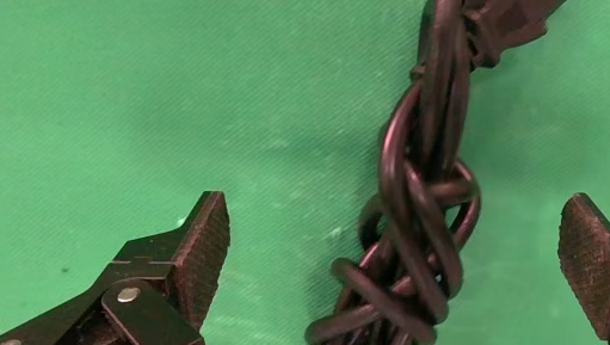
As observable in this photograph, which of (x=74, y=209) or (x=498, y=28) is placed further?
(x=74, y=209)

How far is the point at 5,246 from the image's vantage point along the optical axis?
217 millimetres

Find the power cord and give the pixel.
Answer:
[417,214]

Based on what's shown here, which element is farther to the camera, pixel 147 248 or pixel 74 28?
pixel 74 28

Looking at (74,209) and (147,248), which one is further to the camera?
(74,209)

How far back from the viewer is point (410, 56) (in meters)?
0.17

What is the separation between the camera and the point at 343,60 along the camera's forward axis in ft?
0.57

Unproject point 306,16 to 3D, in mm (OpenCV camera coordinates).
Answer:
(1, -52, 171)

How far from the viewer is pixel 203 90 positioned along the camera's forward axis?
0.603ft

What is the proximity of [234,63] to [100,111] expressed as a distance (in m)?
0.05

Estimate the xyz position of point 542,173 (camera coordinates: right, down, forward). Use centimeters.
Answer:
(8.8, 0.0, 18.0)

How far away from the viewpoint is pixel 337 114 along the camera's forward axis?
180 mm

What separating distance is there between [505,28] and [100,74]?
136mm

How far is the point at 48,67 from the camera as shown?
0.19 metres

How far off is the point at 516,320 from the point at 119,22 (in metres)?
0.19

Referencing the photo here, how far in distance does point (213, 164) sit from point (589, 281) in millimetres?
130

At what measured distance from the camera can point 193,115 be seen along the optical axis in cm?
18.7

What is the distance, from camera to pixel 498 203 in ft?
0.62
